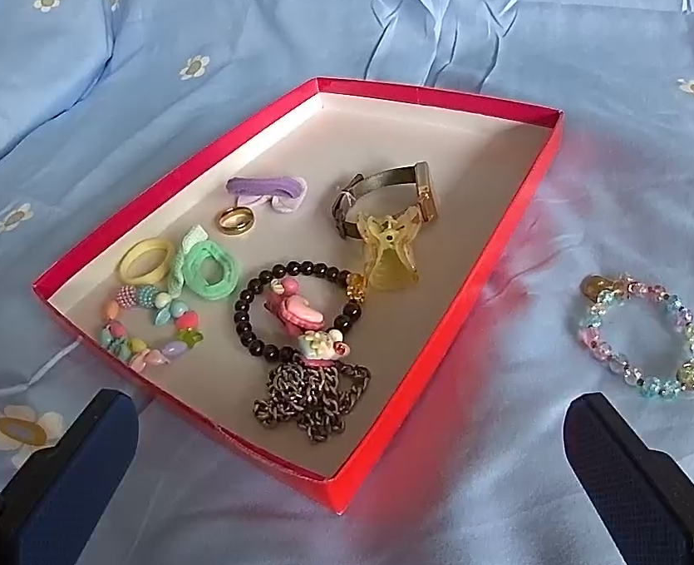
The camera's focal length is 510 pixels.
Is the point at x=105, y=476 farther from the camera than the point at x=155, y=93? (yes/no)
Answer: No.
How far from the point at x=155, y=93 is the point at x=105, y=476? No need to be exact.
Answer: Roughly 61 cm.
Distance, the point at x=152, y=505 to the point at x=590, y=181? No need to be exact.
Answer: Roughly 30 cm.
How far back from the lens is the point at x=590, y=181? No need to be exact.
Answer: Roughly 29 cm.
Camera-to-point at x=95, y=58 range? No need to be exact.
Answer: Roughly 69 cm.
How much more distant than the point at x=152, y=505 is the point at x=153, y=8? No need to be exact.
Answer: Roughly 49 cm.
